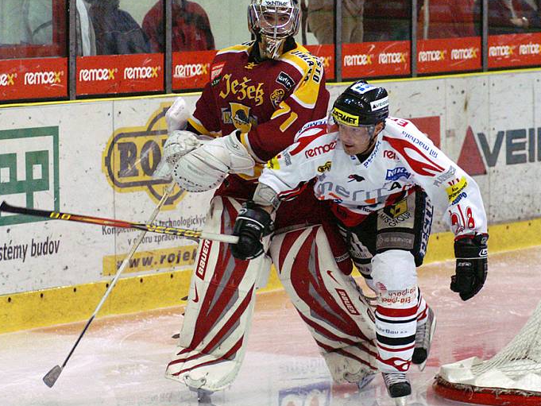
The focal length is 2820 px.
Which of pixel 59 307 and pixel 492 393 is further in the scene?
pixel 59 307

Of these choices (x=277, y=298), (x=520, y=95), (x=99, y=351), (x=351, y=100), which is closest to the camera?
(x=351, y=100)

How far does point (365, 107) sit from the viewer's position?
938 cm

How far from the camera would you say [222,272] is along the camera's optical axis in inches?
406

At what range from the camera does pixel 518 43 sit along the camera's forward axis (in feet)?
59.7

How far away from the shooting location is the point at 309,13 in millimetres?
15922

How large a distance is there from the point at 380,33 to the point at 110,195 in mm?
3416

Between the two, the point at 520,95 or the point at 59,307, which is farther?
the point at 520,95

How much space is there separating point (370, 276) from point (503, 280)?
4.90 m

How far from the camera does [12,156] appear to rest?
12.8 meters

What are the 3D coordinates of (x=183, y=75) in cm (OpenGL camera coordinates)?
(-45, 66, -1457)

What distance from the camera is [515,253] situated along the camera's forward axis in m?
17.2

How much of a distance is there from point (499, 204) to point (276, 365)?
19.9ft

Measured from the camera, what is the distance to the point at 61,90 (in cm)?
1340

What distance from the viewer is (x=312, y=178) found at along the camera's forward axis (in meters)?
9.87

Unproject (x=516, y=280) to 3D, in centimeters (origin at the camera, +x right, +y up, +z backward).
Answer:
(135, -42, -1548)

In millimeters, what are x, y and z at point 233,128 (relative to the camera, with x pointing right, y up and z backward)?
(-138, 276, -10407)

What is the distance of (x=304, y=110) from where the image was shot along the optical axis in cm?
1005

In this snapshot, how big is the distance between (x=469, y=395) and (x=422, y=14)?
730 centimetres

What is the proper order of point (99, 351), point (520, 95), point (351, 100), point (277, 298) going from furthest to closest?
point (520, 95)
point (277, 298)
point (99, 351)
point (351, 100)

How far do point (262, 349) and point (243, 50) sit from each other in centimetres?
219

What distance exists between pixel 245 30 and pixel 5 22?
2.48 metres

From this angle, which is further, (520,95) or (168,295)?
(520,95)
